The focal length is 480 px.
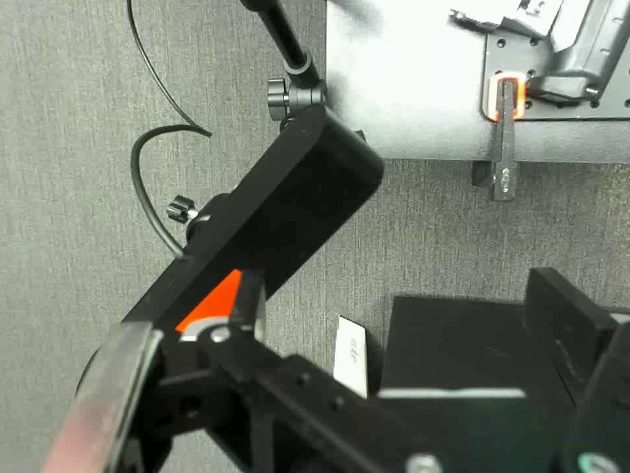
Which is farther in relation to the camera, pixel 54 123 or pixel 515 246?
pixel 54 123

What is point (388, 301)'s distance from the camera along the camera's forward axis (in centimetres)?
132.0

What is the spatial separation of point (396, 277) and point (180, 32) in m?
0.857

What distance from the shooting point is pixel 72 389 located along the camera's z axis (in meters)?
1.649

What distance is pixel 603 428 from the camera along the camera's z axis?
0.076m

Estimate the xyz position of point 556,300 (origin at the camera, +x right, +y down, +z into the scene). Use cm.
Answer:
(7.1, 1.9, 14.3)

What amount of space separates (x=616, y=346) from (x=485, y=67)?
0.368 metres

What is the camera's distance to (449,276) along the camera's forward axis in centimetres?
126.4

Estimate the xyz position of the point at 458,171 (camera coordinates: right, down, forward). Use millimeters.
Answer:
(355, -160, 1193)

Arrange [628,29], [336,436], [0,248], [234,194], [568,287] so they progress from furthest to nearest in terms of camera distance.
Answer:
[0,248] → [628,29] → [234,194] → [568,287] → [336,436]

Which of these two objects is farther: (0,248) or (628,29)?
(0,248)

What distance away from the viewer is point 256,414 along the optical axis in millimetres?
95

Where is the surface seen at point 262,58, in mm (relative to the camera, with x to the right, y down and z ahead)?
(-133, -449, 1218)

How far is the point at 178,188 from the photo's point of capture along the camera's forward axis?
1.355 meters

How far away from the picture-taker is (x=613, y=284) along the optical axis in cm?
118.6

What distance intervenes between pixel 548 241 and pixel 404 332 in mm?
432

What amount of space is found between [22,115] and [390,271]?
3.787 ft

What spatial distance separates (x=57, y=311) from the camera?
61.76 inches

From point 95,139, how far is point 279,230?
137.0 centimetres

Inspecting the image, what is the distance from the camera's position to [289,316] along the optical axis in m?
1.408

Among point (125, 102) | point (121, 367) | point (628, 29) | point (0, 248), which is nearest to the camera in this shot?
point (121, 367)

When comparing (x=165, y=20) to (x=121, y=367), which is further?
(x=165, y=20)

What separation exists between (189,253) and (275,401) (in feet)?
0.429
